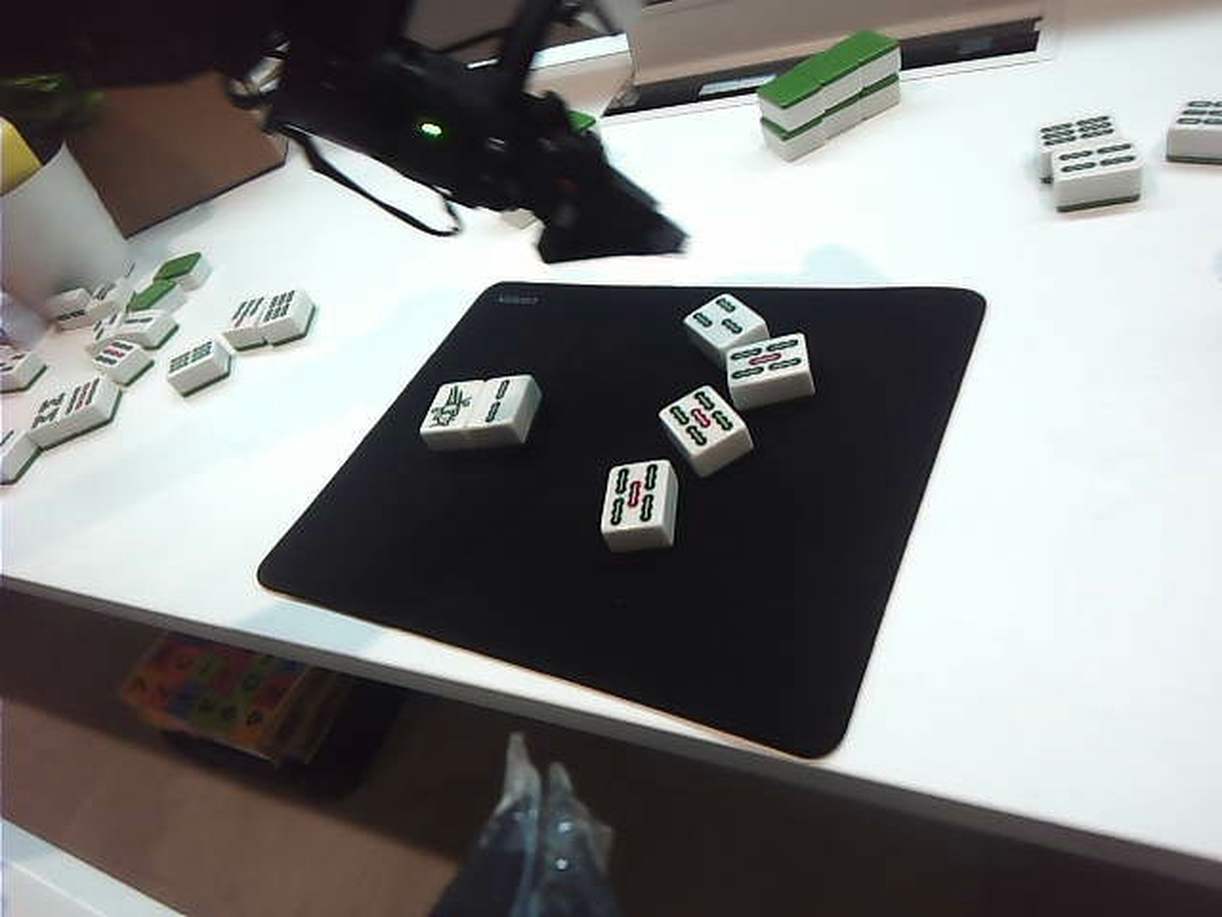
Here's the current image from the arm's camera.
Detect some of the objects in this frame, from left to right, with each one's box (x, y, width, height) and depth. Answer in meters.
white mahjong tile: [0, 350, 46, 42], 0.840 m
white mahjong tile: [0, 430, 40, 53], 0.721 m
white mahjong tile: [29, 376, 91, 73], 0.723 m
white mahjong tile: [44, 288, 48, 43], 0.906 m
white mahjong tile: [94, 338, 59, 48], 0.767 m
white mahjong tile: [113, 309, 65, 41], 0.799 m
white mahjong tile: [166, 338, 65, 59], 0.707 m
white mahjong tile: [221, 296, 46, 56], 0.726 m
black mat: [258, 285, 725, 472], 0.390 m
white mahjong tile: [258, 290, 59, 56], 0.710 m
white mahjong tile: [420, 380, 65, 71], 0.531 m
white mahjong tile: [466, 374, 76, 75], 0.522 m
white mahjong tile: [600, 458, 78, 94], 0.437 m
white mahjong tile: [659, 386, 95, 92], 0.457 m
white mahjong tile: [684, 294, 85, 73], 0.508 m
white mahjong tile: [727, 332, 88, 79], 0.466 m
white mahjong tile: [1037, 115, 82, 66], 0.528 m
white mahjong tile: [1052, 138, 90, 74], 0.497 m

